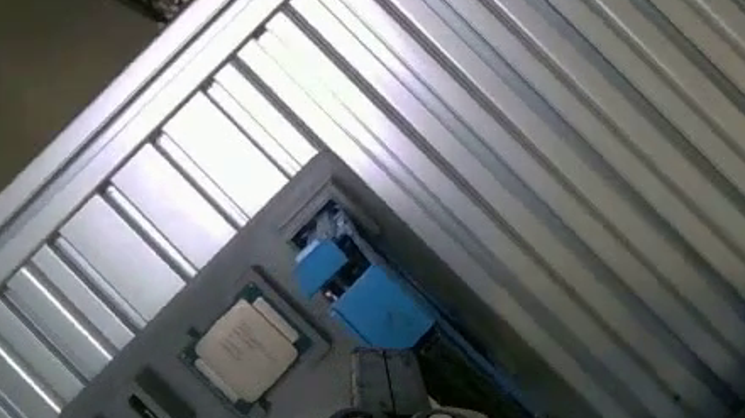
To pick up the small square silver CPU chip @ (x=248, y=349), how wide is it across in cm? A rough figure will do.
5 cm.
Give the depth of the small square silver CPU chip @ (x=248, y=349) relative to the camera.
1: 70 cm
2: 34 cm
2
